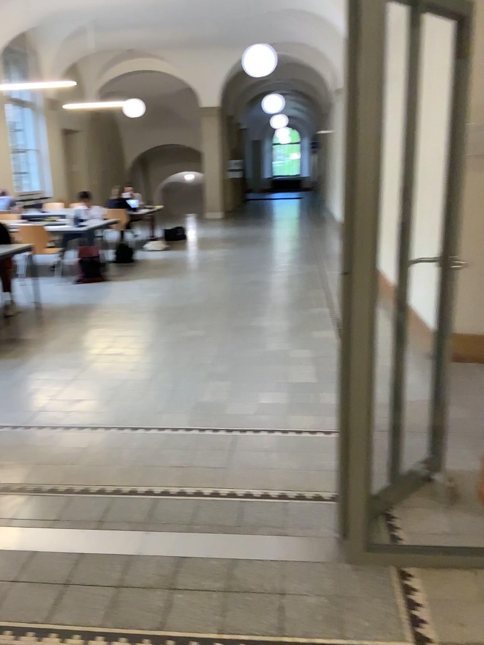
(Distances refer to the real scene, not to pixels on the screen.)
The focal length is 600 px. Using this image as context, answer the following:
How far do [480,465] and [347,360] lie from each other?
72 centimetres

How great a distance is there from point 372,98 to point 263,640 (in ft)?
5.81

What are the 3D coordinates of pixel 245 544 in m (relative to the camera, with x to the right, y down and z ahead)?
(0.02, 0.89, 2.42)

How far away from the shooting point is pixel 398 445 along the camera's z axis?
242 centimetres

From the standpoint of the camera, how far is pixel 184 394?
160 inches

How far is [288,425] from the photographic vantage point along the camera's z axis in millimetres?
3526

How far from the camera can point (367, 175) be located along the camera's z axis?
6.50 ft

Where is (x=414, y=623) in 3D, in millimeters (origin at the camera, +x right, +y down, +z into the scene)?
(570, 991, 1987)

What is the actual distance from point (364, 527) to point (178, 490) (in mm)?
916

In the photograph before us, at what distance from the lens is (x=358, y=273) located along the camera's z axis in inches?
81.3

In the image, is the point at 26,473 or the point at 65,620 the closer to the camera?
the point at 65,620

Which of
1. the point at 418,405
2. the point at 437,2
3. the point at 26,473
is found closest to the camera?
the point at 437,2

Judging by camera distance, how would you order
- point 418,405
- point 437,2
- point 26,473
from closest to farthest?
point 437,2 < point 418,405 < point 26,473

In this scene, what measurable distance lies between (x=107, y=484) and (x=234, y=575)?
913 millimetres

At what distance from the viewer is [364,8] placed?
74.3 inches

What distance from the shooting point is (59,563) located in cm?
233

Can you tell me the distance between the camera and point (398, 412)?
92.4 inches

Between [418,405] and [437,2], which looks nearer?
[437,2]

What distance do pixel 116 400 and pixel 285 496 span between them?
1620 millimetres

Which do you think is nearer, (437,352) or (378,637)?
(378,637)

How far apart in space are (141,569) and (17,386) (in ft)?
7.84

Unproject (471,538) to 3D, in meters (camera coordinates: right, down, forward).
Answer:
(0.88, 0.83, 2.31)

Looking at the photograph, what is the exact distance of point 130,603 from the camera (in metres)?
2.10
